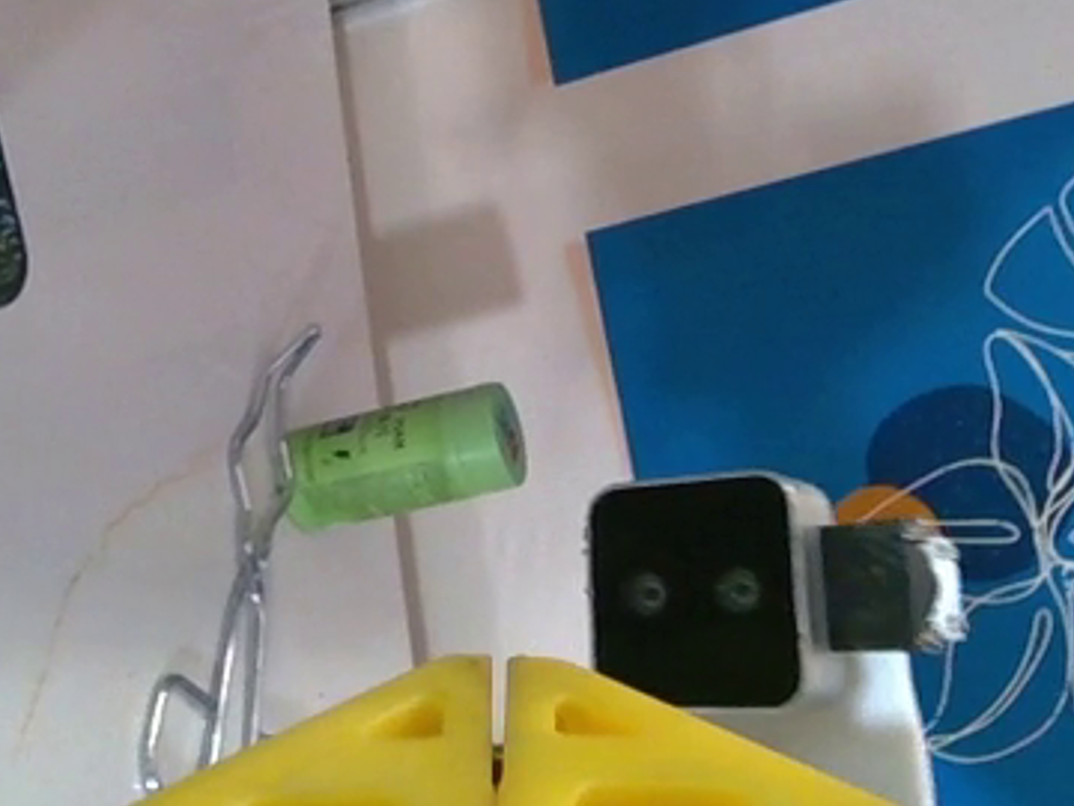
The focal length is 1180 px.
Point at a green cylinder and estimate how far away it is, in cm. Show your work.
Position in the image: (451, 449)
Edges: (391, 410), (414, 509)
Span in the image = sqrt((414 - 391)^2 + (509 - 410)^2) = 102 px
Actual span ≈ 4.6 cm
Depth = focal length * actual span / span in the image = 1180 * 4.6 / 102 = 53.2 cm
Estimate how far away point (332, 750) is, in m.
0.07
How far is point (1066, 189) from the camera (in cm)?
68.9
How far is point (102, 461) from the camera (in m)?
0.42
